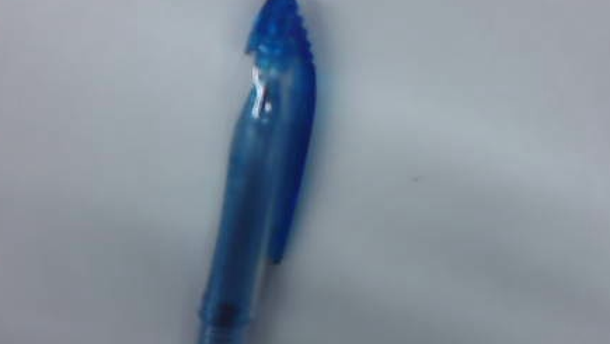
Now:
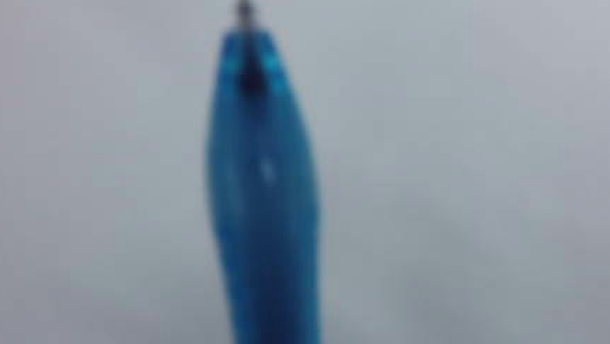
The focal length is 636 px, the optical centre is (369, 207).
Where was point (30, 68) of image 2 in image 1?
out of view
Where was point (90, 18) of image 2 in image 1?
out of view
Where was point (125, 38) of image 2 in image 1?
out of view
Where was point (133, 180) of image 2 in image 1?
out of view
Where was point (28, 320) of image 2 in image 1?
out of view
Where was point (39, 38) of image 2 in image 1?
out of view
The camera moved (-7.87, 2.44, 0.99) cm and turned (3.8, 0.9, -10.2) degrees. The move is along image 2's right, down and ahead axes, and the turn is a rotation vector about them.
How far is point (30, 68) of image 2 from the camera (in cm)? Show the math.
In image 1: out of view, so can't triangulate
Depth ≈ 13.6 cm
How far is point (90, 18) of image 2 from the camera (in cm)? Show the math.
In image 1: out of view, so can't triangulate
Depth ≈ 13.3 cm
